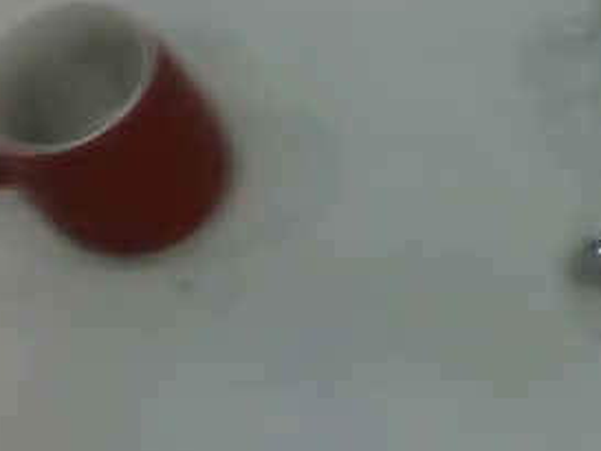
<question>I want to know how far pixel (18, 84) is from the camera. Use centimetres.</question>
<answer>Approx. 57.7 centimetres</answer>
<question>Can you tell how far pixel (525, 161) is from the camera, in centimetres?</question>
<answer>Approx. 58.0 centimetres</answer>
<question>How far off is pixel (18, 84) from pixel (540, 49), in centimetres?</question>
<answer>Approx. 23.0 centimetres</answer>
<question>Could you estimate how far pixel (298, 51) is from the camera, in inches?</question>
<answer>Approx. 25.4 inches</answer>
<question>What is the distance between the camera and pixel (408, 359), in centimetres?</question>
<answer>Approx. 54.5 centimetres</answer>
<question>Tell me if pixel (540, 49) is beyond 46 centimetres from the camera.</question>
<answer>Yes</answer>
